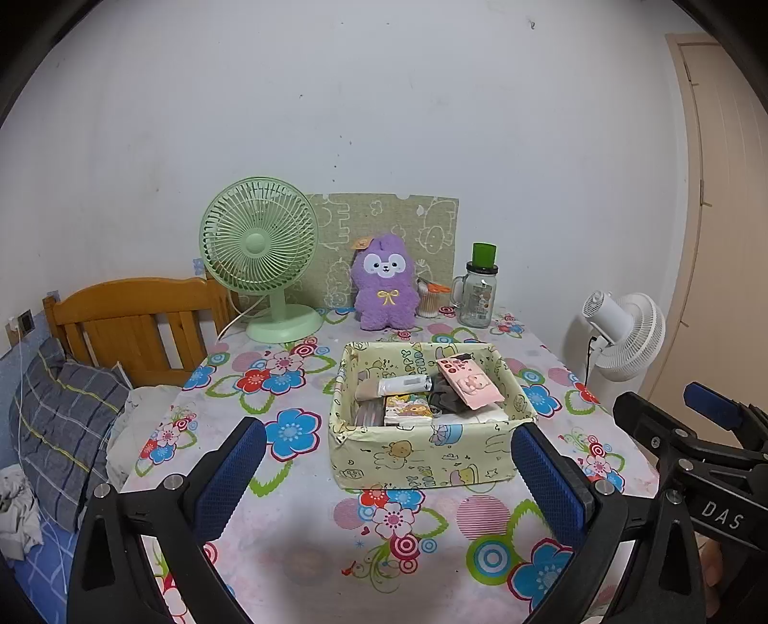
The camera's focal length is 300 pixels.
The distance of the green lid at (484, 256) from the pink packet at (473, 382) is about 37.5 centimetres.
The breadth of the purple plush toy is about 13.0 centimetres.
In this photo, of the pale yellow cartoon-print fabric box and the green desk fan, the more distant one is the green desk fan.
